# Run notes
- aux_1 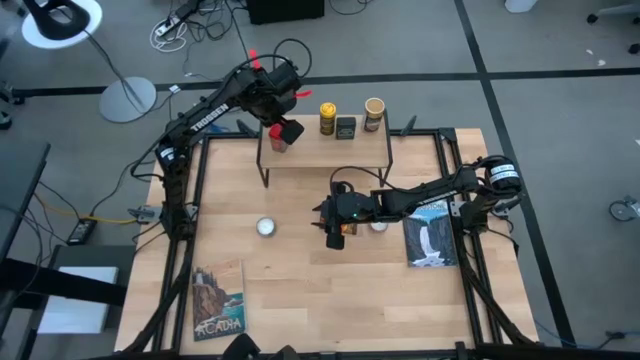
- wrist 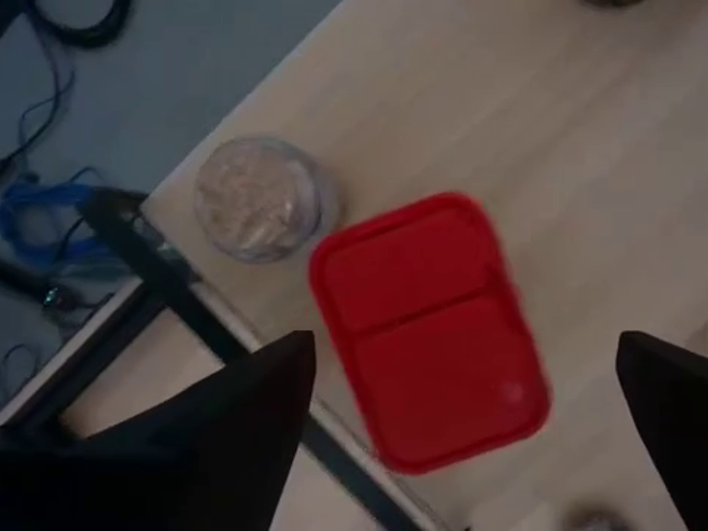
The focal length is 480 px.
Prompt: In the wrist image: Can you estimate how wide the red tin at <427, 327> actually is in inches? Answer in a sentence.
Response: The physical width of the red tin at <427, 327> comes out to 1.8 inches.

